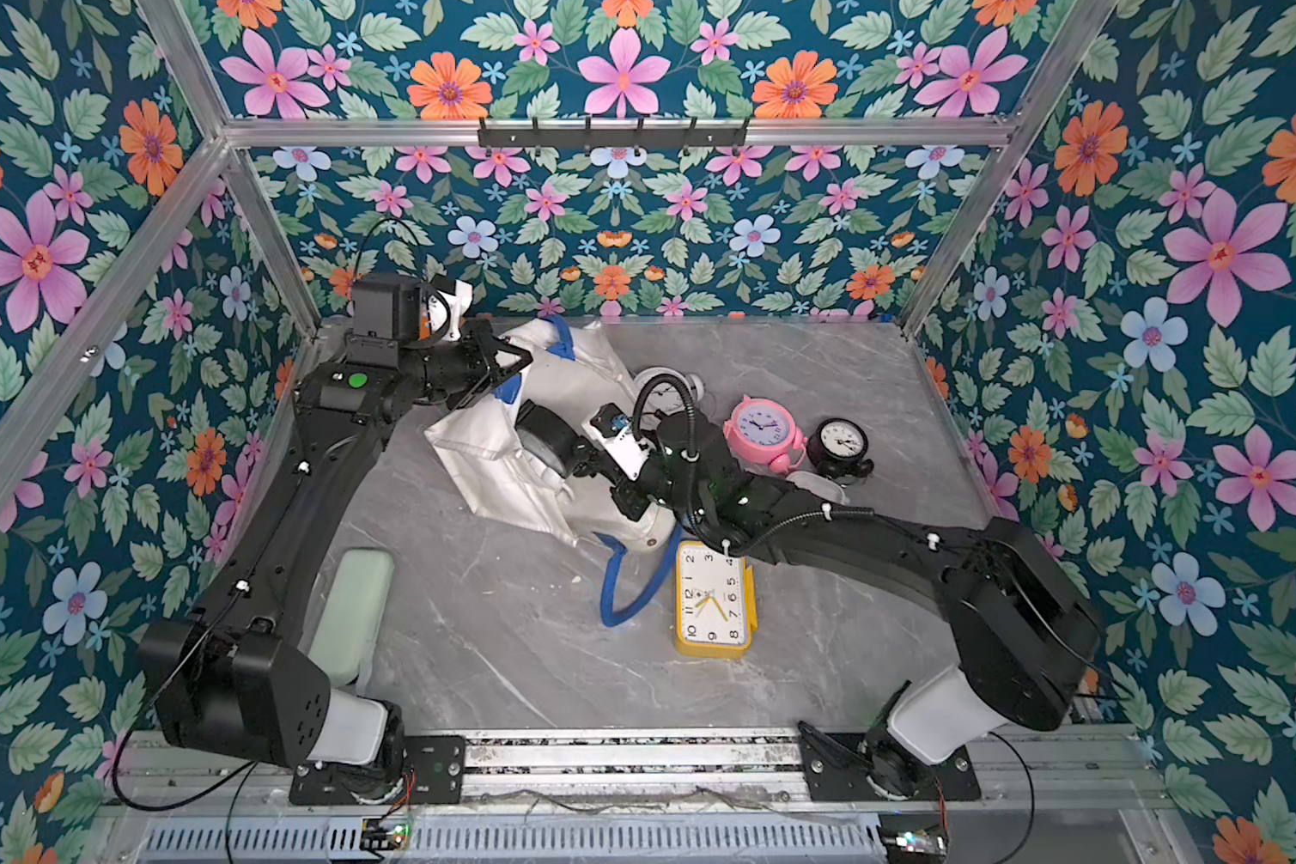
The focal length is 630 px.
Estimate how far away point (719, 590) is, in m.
0.869
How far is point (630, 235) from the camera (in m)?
1.125
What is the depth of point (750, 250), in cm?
114.9
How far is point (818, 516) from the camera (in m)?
0.575
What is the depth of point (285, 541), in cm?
45.7
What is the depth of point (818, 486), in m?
0.972
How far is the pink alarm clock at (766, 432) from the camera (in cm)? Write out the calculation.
Real span ~ 14.0 cm
Edge pixels: (727, 416), (805, 449)
Span in pixels = sqrt((805 - 727)**2 + (449 - 416)**2) = 85 px
Distance = focal length * real span / span in pixels = 630 * 14.0 / 85 = 103.8 cm
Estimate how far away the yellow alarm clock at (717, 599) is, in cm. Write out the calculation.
Real span ~ 11.3 cm
Edge pixels: (675, 599), (759, 599)
Span in pixels = 759 - 675 = 84 px
Distance = focal length * real span / span in pixels = 630 * 11.3 / 84 = 84.8 cm
